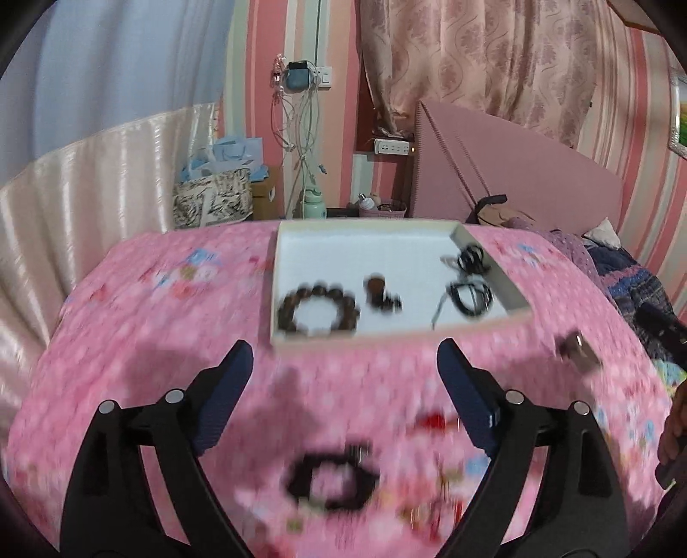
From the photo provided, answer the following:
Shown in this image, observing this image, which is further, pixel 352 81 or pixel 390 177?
pixel 390 177

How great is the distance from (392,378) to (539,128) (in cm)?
150.0

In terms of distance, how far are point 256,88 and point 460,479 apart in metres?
1.169

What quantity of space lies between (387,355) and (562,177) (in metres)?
1.544

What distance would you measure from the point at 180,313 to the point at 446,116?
1.084 m

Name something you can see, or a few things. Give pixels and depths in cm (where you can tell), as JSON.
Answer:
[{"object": "black ring-shaped band", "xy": [332, 478]}, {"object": "shallow white tray", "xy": [296, 240], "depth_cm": 42.9}, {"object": "pink headboard", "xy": [515, 171], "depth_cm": 99.6}, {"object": "pink bed cover", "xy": [142, 326], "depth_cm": 24.9}, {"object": "brown bead bracelet", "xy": [319, 310]}]

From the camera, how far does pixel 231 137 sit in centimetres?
87.5

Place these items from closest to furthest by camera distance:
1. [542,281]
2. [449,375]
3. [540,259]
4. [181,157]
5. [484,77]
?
[449,375] → [542,281] → [540,259] → [181,157] → [484,77]

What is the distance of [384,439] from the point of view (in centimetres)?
19.2

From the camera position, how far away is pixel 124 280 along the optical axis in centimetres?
30.6

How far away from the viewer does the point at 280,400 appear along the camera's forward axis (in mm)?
217

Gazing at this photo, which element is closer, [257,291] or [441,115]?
[257,291]

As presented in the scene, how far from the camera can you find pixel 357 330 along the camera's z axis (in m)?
0.289

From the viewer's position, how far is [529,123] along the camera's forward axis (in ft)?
3.129

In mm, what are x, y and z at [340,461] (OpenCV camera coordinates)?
(-2, 151, 175)

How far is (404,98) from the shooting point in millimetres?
891

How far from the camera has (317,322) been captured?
0.293 metres

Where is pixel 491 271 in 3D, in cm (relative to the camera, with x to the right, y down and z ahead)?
(23.2, -0.3, 37.1)
